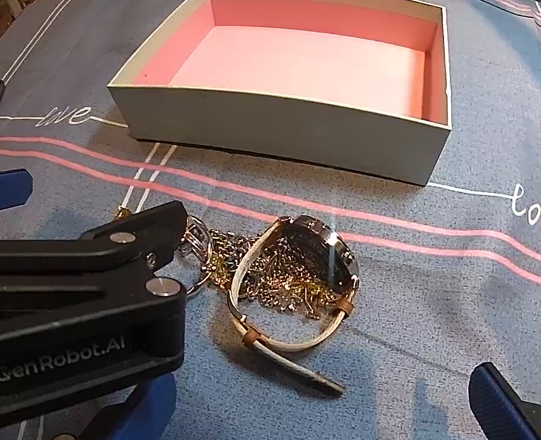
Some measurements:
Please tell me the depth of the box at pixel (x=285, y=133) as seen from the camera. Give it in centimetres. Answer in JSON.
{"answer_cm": 19.9}

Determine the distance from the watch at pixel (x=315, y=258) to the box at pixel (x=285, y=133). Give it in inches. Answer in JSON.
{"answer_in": 2.9}

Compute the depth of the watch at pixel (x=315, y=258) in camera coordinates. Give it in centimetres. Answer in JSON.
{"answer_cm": 16.7}

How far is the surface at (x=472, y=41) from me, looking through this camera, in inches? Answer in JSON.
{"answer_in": 10.8}

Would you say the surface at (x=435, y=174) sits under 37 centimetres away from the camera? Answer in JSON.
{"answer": true}

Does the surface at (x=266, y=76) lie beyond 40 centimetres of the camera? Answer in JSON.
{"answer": false}

